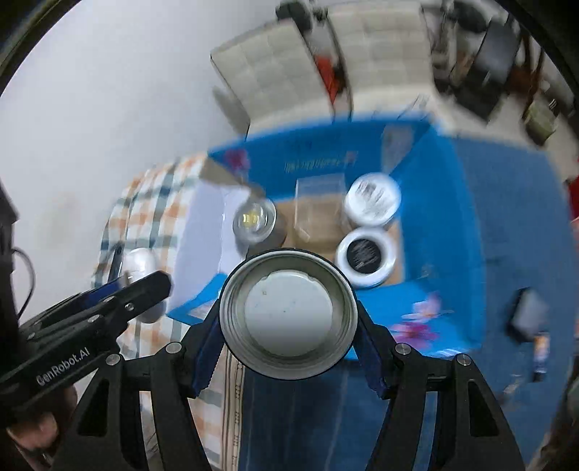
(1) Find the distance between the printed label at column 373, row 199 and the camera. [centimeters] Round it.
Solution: 26 cm.
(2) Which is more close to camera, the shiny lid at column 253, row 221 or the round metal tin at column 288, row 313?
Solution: The round metal tin.
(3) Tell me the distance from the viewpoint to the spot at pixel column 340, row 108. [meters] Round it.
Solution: 0.86 m.
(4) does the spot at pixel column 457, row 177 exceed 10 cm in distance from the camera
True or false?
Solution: True.
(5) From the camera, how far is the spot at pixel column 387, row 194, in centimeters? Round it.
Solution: 26 cm.
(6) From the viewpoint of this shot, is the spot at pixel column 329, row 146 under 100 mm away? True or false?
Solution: False.
